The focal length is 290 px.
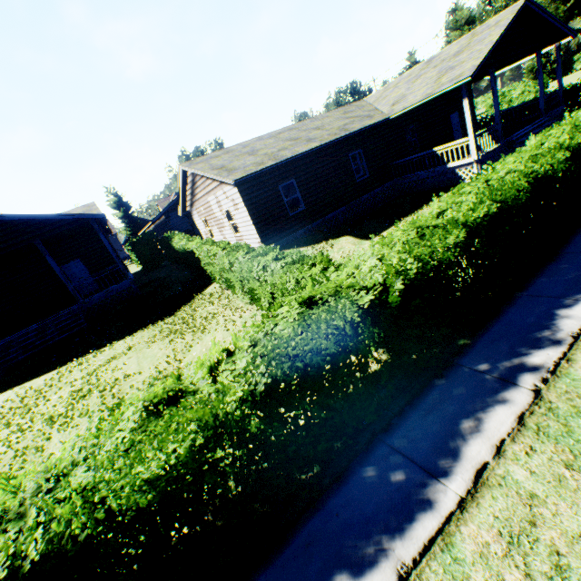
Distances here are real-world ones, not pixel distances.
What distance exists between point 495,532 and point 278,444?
7.27 feet

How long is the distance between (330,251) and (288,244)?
327 cm

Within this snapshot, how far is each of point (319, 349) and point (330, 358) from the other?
0.20 m

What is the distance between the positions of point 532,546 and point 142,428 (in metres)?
3.85

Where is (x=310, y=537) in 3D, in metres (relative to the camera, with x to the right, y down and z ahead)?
(0.22, 2.79, 3.27)

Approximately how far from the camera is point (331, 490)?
3.64 metres

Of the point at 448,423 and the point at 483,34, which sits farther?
the point at 483,34

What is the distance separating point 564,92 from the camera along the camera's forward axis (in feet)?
63.1

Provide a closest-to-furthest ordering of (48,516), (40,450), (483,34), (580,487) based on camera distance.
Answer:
(48,516)
(580,487)
(40,450)
(483,34)

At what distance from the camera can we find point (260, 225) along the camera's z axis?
14.2 meters

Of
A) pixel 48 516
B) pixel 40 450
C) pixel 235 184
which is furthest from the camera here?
pixel 235 184

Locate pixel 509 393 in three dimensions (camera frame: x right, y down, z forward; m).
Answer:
(2.91, 1.37, 3.86)

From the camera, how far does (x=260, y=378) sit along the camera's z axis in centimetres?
330

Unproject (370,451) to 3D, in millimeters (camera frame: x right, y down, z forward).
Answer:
(1078, 2162, 3898)

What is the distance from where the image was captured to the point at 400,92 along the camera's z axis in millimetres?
17391

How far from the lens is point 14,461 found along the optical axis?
6445 millimetres

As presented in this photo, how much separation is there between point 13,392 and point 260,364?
40.2ft

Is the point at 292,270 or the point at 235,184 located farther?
the point at 235,184

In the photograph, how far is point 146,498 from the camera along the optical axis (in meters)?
2.77

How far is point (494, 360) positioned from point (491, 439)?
1398 millimetres

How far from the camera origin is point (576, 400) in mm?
3443

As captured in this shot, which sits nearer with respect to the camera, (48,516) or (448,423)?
(48,516)

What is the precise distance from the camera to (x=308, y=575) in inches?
117
